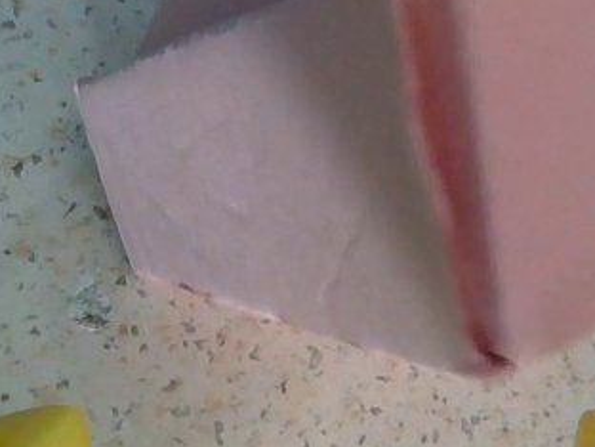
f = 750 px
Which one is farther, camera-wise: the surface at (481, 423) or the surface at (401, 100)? surface at (481, 423)
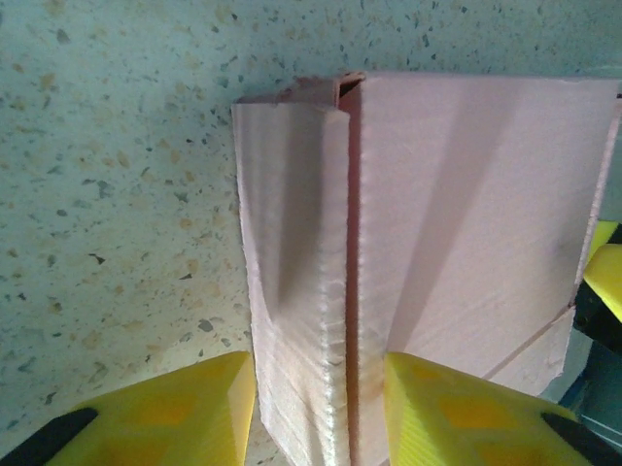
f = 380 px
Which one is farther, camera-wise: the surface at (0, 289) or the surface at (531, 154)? surface at (531, 154)
